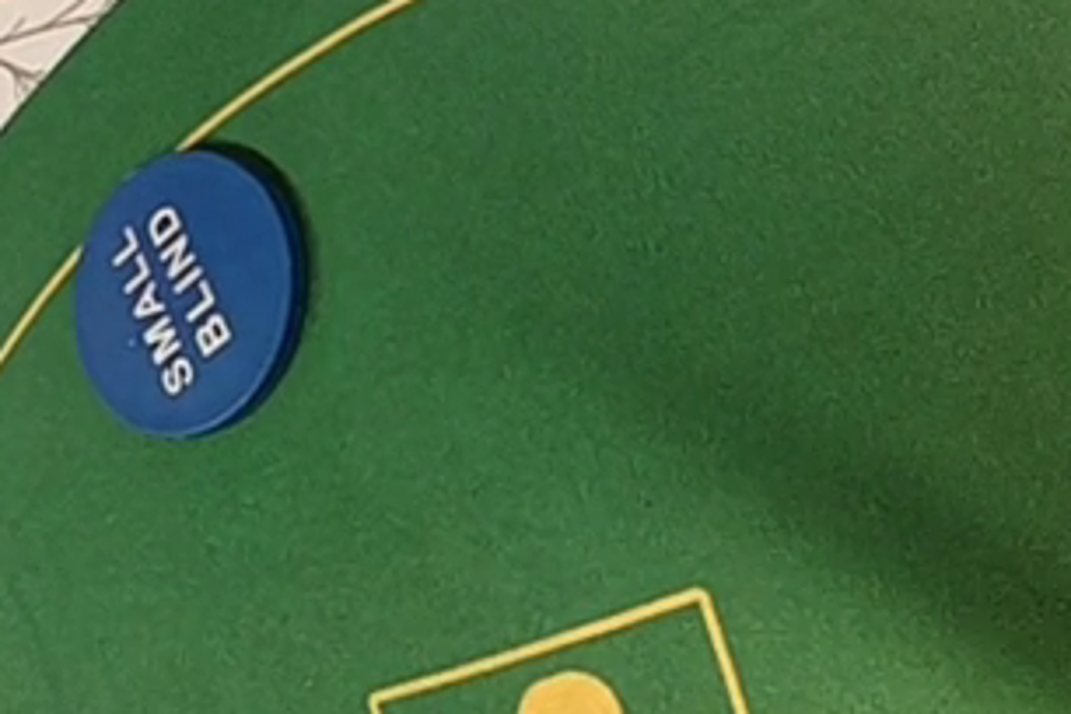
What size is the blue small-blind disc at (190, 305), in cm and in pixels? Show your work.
Physical size ~ 4.7 cm
Edges: (190, 155), (190, 435)
Size in pixels = 435 - 155 = 280 px
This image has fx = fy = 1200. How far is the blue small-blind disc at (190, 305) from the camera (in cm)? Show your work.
Distance from the camera = focal length * physical size / size in pixels = 1200 * 4.7 / 280 = 20.1 cm
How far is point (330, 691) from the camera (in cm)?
17.8
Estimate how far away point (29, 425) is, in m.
0.218
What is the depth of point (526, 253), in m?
0.168
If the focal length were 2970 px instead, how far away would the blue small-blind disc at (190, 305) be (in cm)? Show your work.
Distance from the camera = focal length * physical size / size in pixels = 2970 * 4.7 / 280 = 49.9 cm
